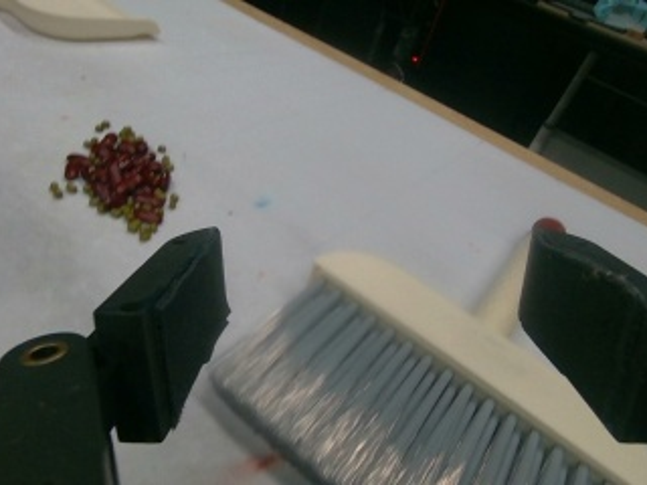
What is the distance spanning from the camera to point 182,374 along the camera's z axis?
0.251ft

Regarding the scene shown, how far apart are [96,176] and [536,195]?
13.04 inches

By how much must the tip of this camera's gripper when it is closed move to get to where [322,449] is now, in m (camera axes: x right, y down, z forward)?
(-0.013, 0.065, 0.039)

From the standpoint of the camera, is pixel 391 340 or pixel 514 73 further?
pixel 514 73

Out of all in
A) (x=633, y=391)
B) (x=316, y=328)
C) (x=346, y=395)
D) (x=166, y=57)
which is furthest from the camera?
(x=166, y=57)

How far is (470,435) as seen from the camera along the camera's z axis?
0.161 metres

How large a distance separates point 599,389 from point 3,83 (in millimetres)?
360

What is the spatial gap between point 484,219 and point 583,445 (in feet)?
0.599

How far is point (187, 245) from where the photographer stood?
0.090m

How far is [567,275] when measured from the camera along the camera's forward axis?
8.3cm

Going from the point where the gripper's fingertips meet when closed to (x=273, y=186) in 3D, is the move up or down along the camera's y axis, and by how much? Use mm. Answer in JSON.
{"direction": "up", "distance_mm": 42}

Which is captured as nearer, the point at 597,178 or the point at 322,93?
the point at 322,93

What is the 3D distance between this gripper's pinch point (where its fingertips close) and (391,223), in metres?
0.174

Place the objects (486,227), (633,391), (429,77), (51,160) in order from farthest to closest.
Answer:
(429,77)
(486,227)
(51,160)
(633,391)

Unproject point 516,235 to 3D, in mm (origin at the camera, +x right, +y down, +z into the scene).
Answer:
(139, -5, 311)

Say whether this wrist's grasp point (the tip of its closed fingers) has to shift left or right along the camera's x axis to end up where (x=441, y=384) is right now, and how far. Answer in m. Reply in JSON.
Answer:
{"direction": "right", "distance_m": 0.034}

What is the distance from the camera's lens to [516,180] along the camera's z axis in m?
0.380

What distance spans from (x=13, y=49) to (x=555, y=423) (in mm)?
418

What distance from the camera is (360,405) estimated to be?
16.4cm

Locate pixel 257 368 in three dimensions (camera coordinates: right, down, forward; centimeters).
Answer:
(-2.5, 4.8, 16.8)

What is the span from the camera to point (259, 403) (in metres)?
0.158

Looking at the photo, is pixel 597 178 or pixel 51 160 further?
pixel 597 178

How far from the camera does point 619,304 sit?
71mm

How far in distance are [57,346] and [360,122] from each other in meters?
0.354

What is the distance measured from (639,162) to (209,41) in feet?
4.953

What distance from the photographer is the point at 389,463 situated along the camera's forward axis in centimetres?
15.1

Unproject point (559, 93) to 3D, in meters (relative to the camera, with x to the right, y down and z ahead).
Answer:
(0.820, -0.518, 1.493)
